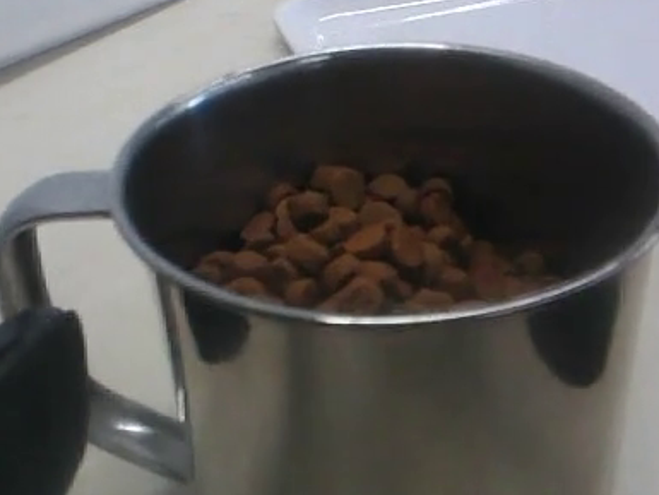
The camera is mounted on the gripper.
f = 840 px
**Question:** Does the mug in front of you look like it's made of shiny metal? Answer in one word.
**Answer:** Yes

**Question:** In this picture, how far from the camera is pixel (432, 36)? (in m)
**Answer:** 0.355 metres

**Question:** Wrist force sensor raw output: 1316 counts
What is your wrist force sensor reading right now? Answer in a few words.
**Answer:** 1316 counts

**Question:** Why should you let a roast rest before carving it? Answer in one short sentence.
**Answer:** Resting helps the meat keep more of its juices when it is cut.

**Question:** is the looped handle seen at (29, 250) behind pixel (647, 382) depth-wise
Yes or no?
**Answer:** no

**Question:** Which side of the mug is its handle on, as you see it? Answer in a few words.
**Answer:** The left side

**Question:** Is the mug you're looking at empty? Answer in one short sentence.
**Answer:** No, it has small brown pieces in it.

